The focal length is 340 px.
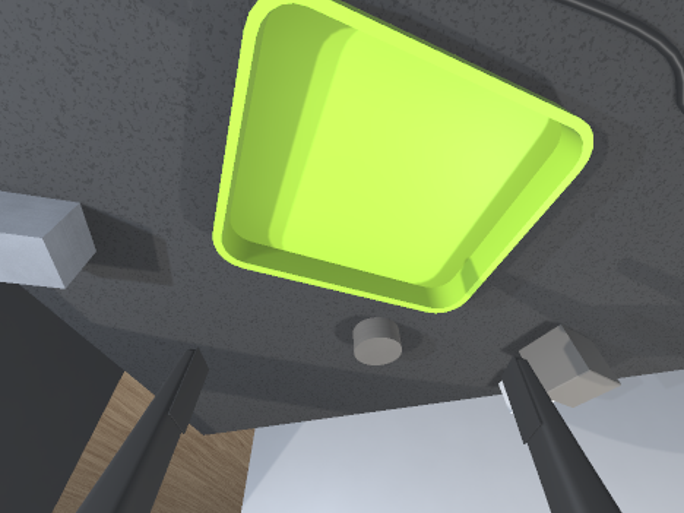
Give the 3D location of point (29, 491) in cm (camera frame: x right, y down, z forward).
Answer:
(-39.8, 30.2, 44.6)

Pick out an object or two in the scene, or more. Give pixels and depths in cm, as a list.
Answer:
- block (31, 240): 21.1 cm
- cylinder (376, 341): 31.1 cm
- cube (569, 367): 31.3 cm
- tray (380, 157): 21.8 cm

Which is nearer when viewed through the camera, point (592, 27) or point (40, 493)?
point (592, 27)

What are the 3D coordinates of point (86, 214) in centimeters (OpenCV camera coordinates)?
(-17.8, -3.0, 24.6)

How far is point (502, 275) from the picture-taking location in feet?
0.959

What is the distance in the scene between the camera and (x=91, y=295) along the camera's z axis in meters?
0.299

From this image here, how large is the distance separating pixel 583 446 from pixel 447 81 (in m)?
0.597

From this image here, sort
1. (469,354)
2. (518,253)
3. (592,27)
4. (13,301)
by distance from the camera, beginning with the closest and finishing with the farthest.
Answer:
(592,27) < (518,253) < (469,354) < (13,301)

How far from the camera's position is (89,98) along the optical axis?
198mm

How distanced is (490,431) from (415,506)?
0.168 metres

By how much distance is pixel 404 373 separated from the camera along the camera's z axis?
39.1 cm

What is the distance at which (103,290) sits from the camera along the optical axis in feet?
0.968

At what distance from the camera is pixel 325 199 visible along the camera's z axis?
0.780 ft

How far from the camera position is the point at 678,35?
0.180 meters

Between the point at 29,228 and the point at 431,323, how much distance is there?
0.314 m

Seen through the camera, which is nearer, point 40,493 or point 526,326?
point 526,326

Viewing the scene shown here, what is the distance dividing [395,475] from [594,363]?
375 millimetres

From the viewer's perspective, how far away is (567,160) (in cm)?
20.4
